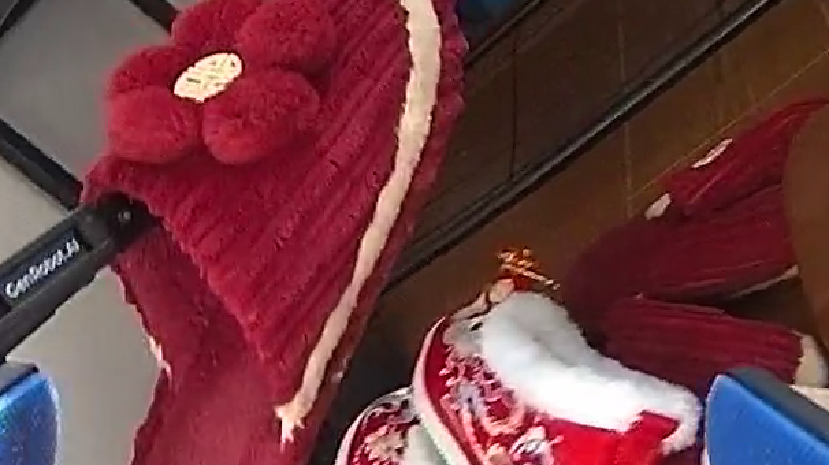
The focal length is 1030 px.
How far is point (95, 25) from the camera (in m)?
1.055
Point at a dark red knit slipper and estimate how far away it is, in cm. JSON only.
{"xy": [283, 137], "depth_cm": 33.1}
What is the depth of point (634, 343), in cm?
52.3
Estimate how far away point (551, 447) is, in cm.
45.8
